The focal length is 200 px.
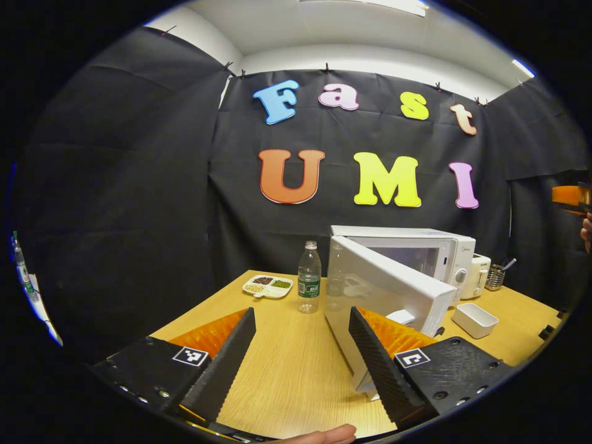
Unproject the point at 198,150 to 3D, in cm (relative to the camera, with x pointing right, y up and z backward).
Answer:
(-43.3, 35.6, -73.7)

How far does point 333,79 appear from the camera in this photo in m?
0.823

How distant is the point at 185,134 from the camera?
661 mm

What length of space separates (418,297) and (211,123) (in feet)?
3.351

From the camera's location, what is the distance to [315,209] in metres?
0.828

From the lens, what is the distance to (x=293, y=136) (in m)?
0.854

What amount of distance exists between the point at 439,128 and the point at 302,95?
779 mm

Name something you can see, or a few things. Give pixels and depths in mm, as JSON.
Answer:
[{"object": "worktop", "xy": [287, 364], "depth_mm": 253}, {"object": "microwave", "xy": [441, 253], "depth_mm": 388}]

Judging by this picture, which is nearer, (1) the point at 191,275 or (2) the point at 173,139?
(2) the point at 173,139

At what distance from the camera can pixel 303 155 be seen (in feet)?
2.766

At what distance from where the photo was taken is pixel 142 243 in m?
0.540

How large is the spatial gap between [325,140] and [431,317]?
0.898 meters

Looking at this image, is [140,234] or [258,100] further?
[258,100]

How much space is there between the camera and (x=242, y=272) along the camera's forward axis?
0.859 metres

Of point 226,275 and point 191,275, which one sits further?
point 226,275

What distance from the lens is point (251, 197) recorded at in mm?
840

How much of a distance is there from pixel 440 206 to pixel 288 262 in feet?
2.506

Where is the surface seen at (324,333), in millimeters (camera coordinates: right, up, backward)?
(58, -273, -359)
